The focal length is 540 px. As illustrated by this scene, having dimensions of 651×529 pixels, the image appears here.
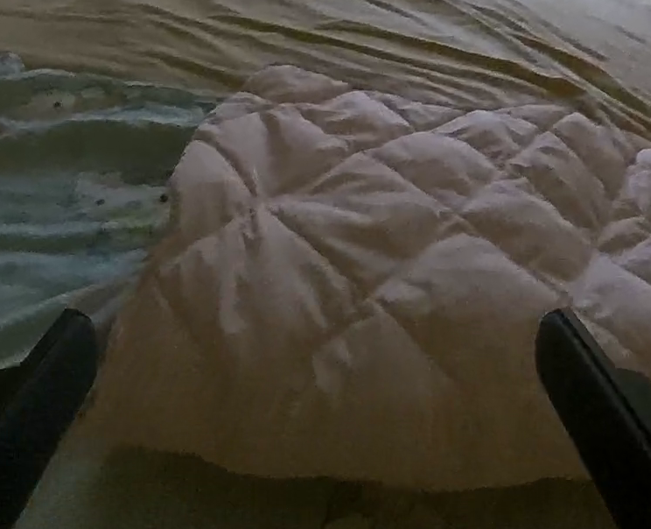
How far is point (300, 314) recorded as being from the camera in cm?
23.4

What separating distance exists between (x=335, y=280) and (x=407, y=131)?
0.145 meters

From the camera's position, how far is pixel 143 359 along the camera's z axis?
0.220 metres

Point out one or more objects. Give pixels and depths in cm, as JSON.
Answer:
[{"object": "pale pink quilted garment", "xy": [490, 260], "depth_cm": 26.3}]

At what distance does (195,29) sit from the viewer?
0.611 meters

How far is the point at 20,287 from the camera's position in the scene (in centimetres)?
32.3

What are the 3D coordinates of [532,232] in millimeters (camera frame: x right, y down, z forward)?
(115, -15, 286)

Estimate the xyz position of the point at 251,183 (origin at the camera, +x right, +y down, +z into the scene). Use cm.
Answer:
(-4.0, -4.3, 28.5)

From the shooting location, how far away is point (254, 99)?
358mm

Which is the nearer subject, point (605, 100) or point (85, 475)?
point (85, 475)

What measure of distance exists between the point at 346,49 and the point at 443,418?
52.8 cm

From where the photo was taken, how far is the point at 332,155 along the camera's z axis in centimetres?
31.4

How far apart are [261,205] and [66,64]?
0.390 meters

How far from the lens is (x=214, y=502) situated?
0.252m

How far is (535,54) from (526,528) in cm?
68.7

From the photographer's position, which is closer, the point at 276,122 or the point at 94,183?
the point at 276,122

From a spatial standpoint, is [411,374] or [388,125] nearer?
[411,374]

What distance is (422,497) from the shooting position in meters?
0.270
